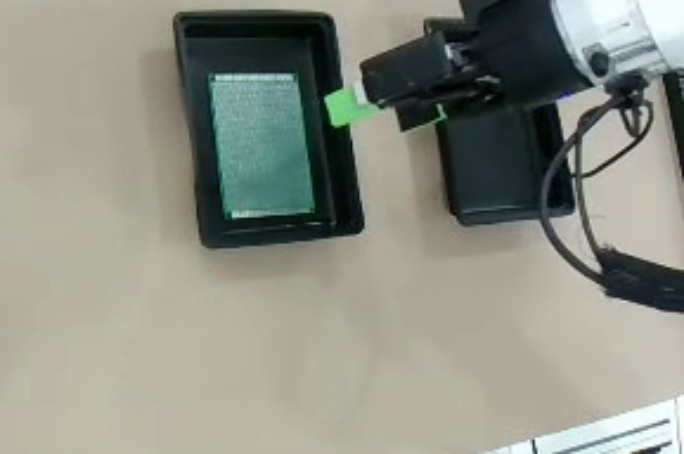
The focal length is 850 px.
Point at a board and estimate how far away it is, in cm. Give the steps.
Pixel: (268, 147)
Opposite edges: (252, 74), (270, 215)
Size in the image = √((270 - 252)² + (215 - 74)²) = 142 px
Physical size ≈ 11.9 cm
Distance = focal length · physical size / size in the image = 850 · 11.9 / 142 = 71.2 cm
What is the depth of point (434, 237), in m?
0.742
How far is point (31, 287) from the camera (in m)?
0.616
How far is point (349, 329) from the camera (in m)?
0.708
